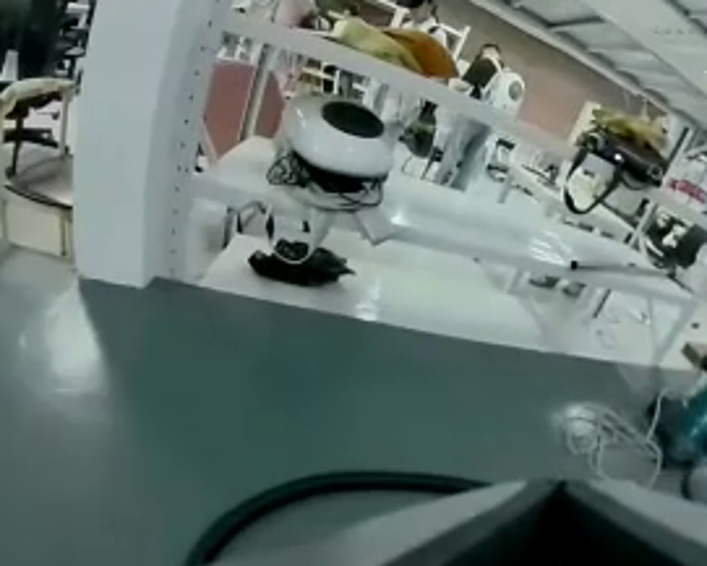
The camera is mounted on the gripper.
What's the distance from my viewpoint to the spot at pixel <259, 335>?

1.15 metres.

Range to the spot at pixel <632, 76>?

1.32 metres.

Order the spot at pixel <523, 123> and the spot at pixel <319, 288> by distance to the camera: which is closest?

The spot at pixel <523, 123>.

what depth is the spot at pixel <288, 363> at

1.08 metres.

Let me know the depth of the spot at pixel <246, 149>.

1.46 metres.

